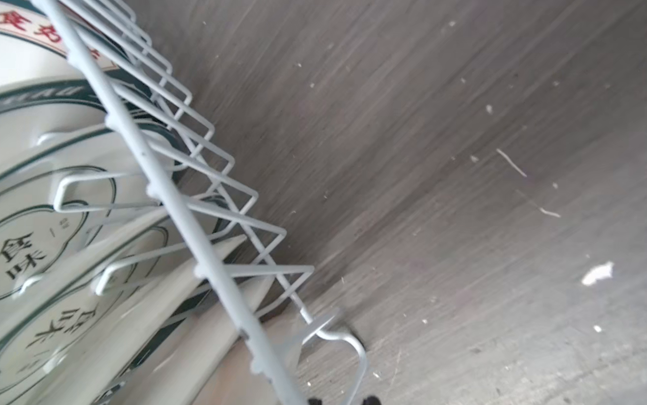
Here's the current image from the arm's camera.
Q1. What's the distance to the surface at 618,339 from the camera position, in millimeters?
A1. roughly 125 mm

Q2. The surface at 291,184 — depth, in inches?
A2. roughly 7.9 in

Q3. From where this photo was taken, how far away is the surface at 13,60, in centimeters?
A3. roughly 16.9 cm

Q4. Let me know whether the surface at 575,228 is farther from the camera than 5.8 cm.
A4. yes

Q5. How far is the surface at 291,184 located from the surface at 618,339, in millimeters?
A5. roughly 172 mm

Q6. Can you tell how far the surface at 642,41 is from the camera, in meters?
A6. roughly 0.119 m

